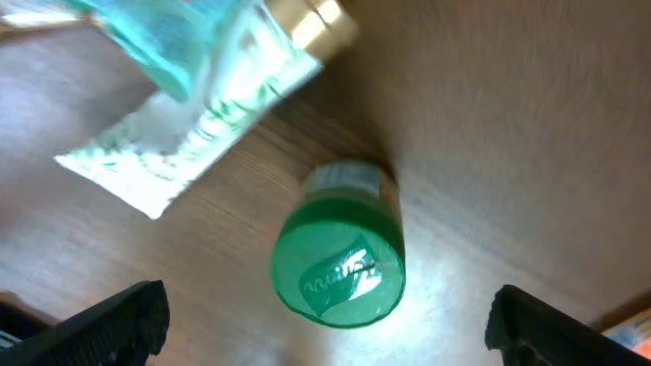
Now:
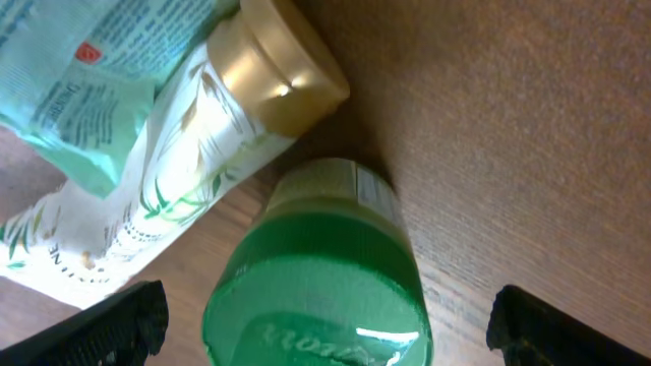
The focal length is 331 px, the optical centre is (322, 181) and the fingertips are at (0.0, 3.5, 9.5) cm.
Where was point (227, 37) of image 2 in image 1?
out of view
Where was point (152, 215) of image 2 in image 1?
[215, 116]
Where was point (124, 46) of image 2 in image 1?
out of view
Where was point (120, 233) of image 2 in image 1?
[189, 133]
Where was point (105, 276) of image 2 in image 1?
[175, 172]
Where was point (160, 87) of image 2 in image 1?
[222, 25]
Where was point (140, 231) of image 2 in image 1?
[205, 130]
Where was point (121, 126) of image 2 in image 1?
[195, 51]
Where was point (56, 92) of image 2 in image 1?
[157, 18]
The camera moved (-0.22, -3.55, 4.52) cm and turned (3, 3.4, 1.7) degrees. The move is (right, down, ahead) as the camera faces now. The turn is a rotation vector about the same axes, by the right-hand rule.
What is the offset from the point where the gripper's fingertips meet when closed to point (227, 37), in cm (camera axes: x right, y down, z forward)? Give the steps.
Same point in image 1: out of view, so can't triangulate
Depth ≈ 10.3 cm
Right of the camera = (x - centre x) * depth / focal length = (227 - 322) * 10.3 / 331 = -3.0 cm
Down from the camera = (y - centre y) * depth / focal length = (37 - 181) * 10.3 / 331 = -4.5 cm
Offset = (right, down, depth) - fingertips = (-3.0, -4.5, 10.3) - (0.0, 3.5, 9.5) = (-3.0, -8.0, 0.8) cm
Would closing now pinch that exact spot? no
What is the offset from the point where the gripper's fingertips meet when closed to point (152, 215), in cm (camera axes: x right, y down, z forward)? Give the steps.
Same point in image 1: (215, 116)
Lens distortion: small
Corrected for the turn = (215, 116) rotated by (-3, -3.4, -1.7) degrees = (192, 136)
Shift in y = 136 - 215 = -79 px
Pixels from centre = 136 - 181 = -45 px
Depth = (focal length * move down - pixels from centre * move ahead) / shift = (331 * (-3.55) - (-45) * 4.52) / (-79) = (-1175.05 - (-203.4)) / (-79) = -971.65 / (-79) = 12.3 cm
Right of the camera = (x - centre x) * depth / focal length = (152 - 322) * 12.3 / 331 = -6.3 cm
Down from the camera = (y - centre y) * depth / focal length = (215 - 181) * 12.3 / 331 = 1.3 cm
Offset = (right, down, depth) - fingertips = (-6.3, 1.3, 12.3) - (0.0, 3.5, 9.5) = (-6.3, -2.2, 2.8) cm
Would closing now pinch that exact spot? no
